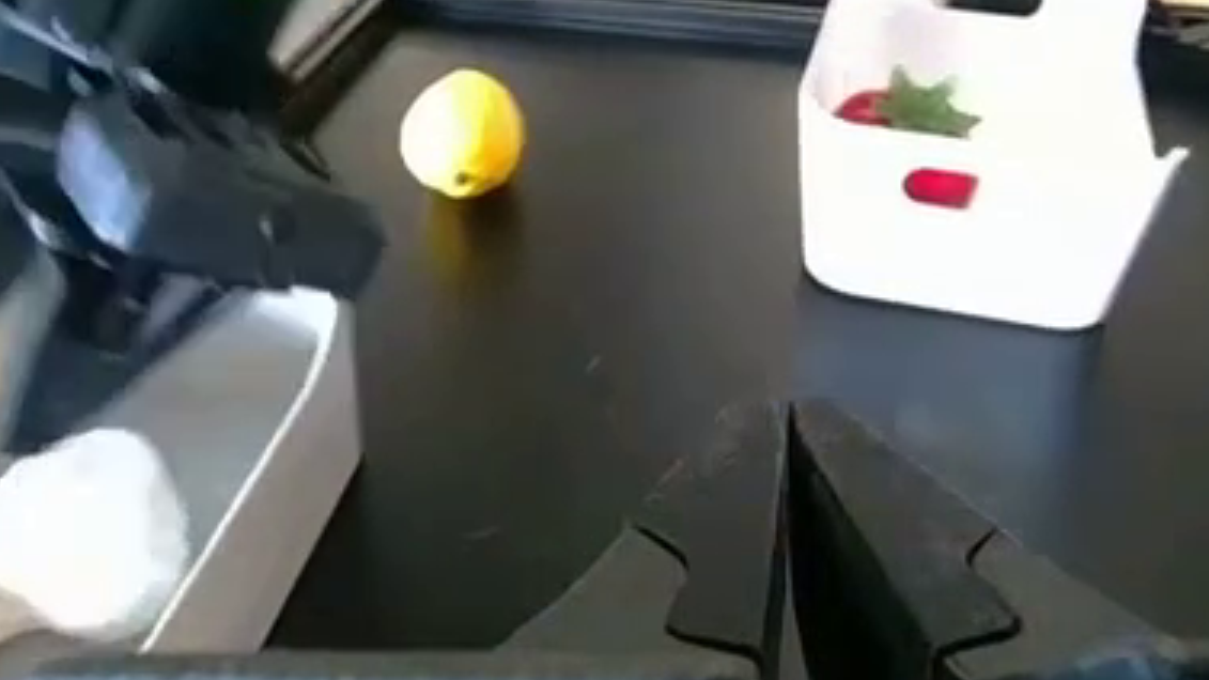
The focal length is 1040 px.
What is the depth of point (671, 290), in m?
0.423
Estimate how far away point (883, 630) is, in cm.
6.9
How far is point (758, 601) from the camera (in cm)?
6.4
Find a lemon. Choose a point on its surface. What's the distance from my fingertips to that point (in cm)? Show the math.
Where the fingertips would meet: pixel (792, 449), depth: about 11.0 cm
Lemon: pixel (466, 126), depth: about 45.3 cm
Ahead = object depth - fingertip depth = 45.3 - 11.0 = 34.3 cm
Right of the fingertips: about -11.0 cm
Down from the fingertips: about -8.1 cm
Distance = sqrt(ahead^2 + right^2 + down^2) = sqrt(34.3^2 + (-11.0)^2 + (-8.1)^2) = 36.9 cm
